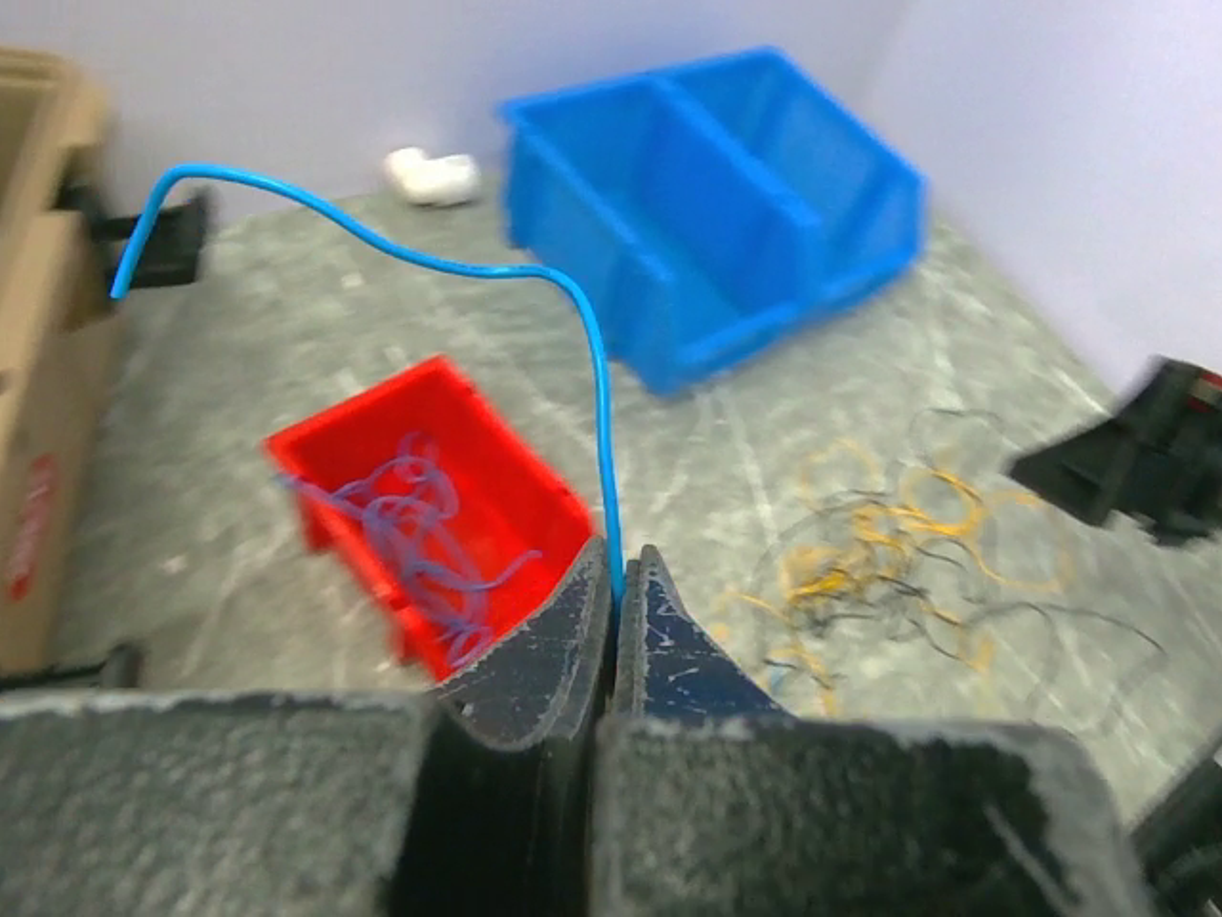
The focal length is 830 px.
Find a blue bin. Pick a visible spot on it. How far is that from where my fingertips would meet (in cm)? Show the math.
Where the fingertips would meet: at (628, 560), depth ≈ 14.9 cm
Blue bin: at (707, 190), depth ≈ 68.3 cm
Ahead = object depth - fingertip depth = 68.3 - 14.9 = 53.4 cm
Right of the fingertips ≈ 4.3 cm
Down from the fingertips ≈ -24.4 cm
Distance = √(ahead² + right² + down²) = √(53.4² + 4.3² + (-24.4)²) = 58.9 cm
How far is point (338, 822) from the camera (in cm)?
3.1
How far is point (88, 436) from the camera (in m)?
0.49
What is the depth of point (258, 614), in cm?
47.4
